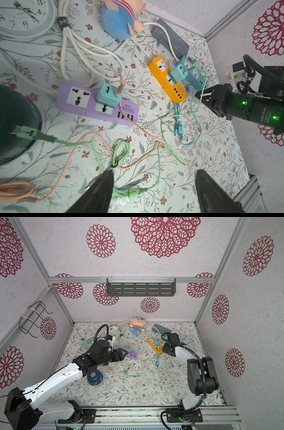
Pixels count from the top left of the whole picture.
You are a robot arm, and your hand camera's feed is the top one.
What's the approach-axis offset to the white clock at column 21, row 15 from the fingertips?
17.2 centimetres
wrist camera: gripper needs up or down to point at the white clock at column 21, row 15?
up
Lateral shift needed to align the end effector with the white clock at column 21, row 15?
left by 21.7 centimetres
